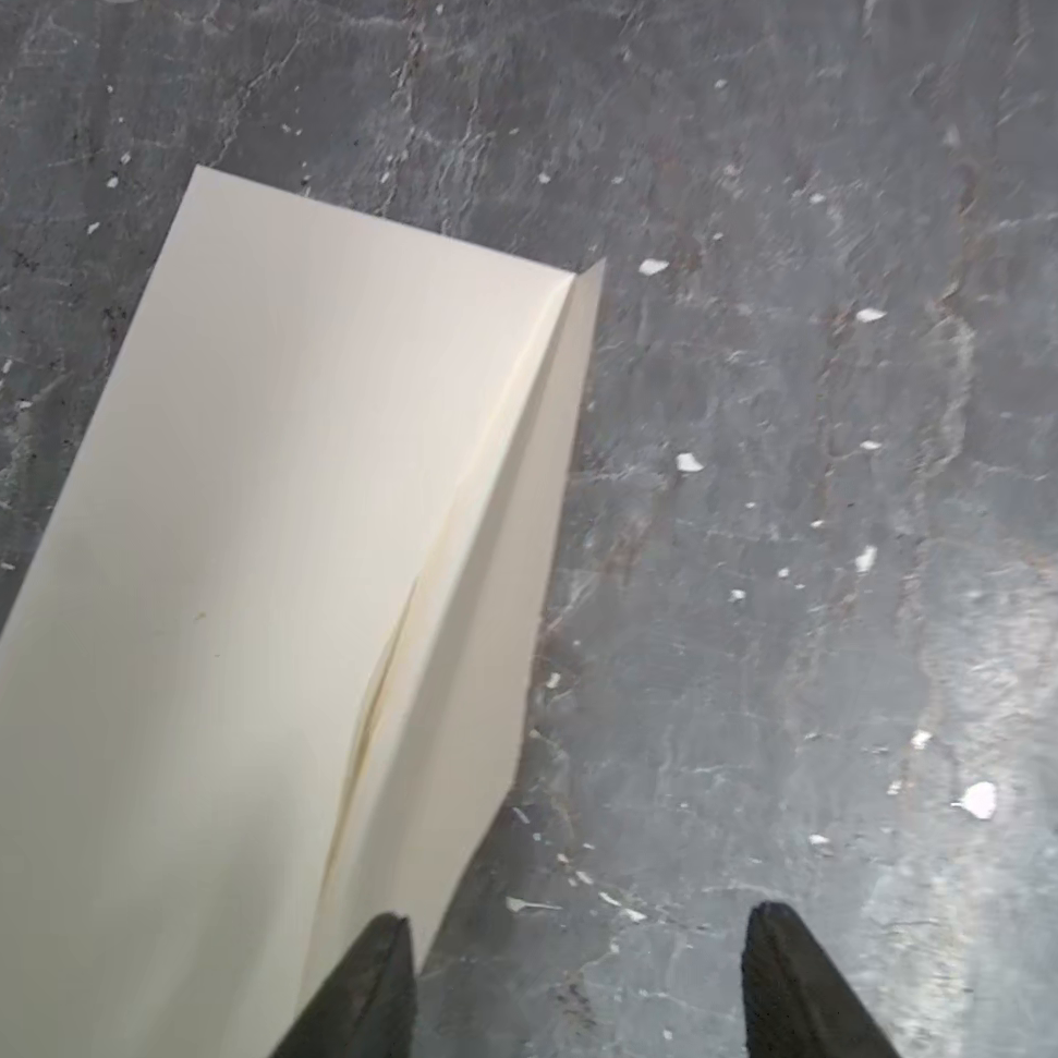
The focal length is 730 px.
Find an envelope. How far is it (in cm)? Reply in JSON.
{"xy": [228, 774], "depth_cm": 17.2}
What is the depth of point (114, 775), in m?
0.17
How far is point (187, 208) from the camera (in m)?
0.20
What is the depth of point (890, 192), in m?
0.19
